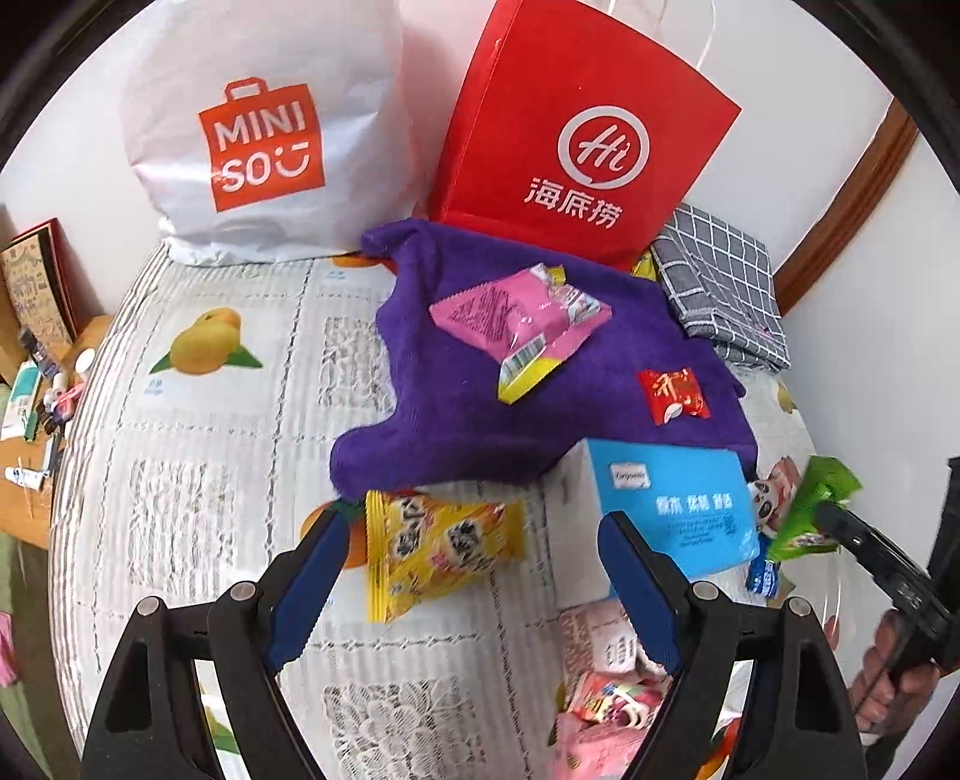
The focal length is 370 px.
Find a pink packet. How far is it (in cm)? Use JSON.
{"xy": [516, 318], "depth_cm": 22.4}
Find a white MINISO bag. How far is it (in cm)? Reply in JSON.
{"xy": [264, 132], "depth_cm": 16.1}
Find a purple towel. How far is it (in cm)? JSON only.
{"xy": [450, 420], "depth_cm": 20.9}
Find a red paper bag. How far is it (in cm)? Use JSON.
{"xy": [576, 132], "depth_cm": 22.2}
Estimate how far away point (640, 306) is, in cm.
36.7
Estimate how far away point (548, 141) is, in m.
0.23
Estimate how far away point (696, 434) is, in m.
0.30
